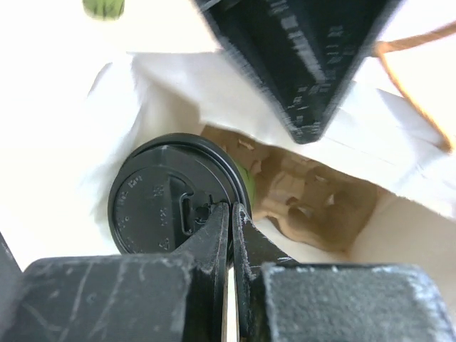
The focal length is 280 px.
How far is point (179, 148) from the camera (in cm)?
14.7
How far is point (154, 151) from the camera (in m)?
0.15
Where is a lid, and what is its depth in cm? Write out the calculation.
Location: (168, 184)
Endpoints: (109, 222), (231, 160)
Size in the image = √((231 - 109)² + (222 - 160)²) = 137 px
Real size ≈ 8.1 cm
Depth = focal length × real size / size in the image = 280 × 8.1 / 137 = 16.6 cm
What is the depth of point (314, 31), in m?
0.09
